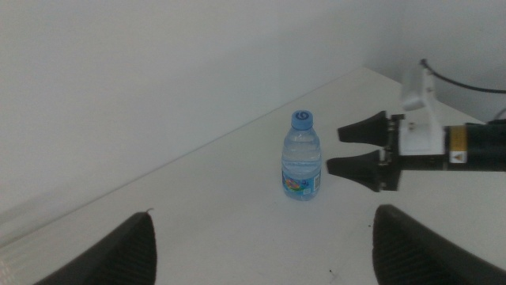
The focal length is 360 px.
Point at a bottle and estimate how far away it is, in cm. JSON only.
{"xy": [301, 165], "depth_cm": 53.5}
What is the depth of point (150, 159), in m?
0.68
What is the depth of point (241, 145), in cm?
72.6
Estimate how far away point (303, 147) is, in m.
0.52
